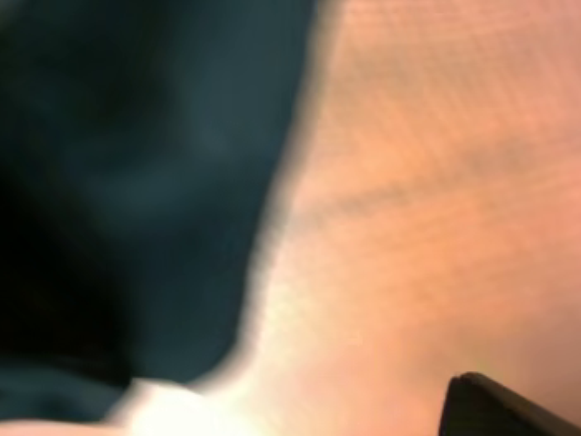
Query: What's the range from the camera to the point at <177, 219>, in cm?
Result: approximately 18.5cm
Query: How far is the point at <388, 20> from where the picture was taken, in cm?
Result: approximately 17.6cm
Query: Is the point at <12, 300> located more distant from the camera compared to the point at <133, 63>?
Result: yes
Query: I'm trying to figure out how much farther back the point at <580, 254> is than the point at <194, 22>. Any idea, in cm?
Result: approximately 11.6cm
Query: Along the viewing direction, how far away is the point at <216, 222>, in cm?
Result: approximately 19.2cm
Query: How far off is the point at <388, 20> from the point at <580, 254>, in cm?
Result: approximately 15.4cm
